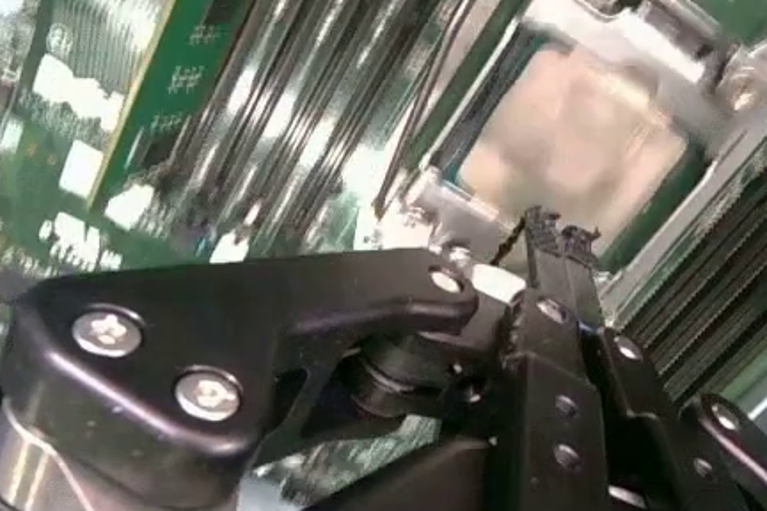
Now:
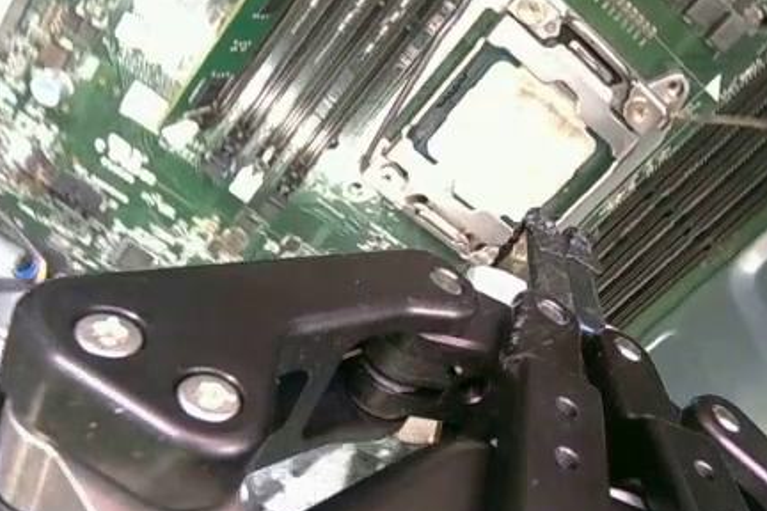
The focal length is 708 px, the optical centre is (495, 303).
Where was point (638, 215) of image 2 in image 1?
[748, 228]
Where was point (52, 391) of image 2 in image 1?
on the gripper
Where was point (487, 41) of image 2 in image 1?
[521, 24]
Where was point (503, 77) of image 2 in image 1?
[548, 70]
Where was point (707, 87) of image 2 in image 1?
out of view
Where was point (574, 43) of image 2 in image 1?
[643, 7]
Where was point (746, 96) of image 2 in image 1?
out of view
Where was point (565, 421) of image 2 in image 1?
on the gripper
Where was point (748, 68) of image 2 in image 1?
out of view
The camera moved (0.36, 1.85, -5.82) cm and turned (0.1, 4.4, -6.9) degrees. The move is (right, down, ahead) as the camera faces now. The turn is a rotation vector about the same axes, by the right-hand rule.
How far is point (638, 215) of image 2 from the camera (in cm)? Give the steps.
Same point in image 1: (748, 228)
Lens distortion: small
With the camera's turn undone = (748, 228) rotated by (-0.1, -4.4, 6.9) degrees = (695, 258)
Shift in x = 695 − 638 = 57 px
Pixels from centre = 695 − 495 = 200 px
Depth = (focal length × move right − pixels from centre × move ahead) ÷ shift = (708 × 0.36 − 200 × (-5.82)) ÷ 57 = (254.88 − (-1164)) ÷ 57 = 1418.88 ÷ 57 = 24.9 cm
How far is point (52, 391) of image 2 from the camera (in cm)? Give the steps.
Same point in image 1: it moves with the camera, so can't triangulate
Estimated depth ≈ 6.4 cm
